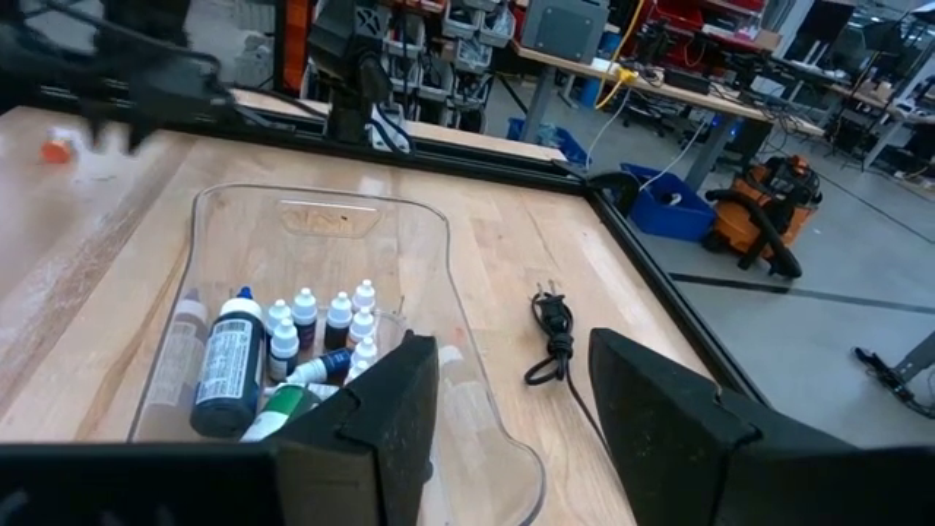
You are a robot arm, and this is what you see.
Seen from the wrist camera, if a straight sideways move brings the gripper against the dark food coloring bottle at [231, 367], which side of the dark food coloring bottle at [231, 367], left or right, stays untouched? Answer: left
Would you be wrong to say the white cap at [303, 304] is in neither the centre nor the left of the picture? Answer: yes
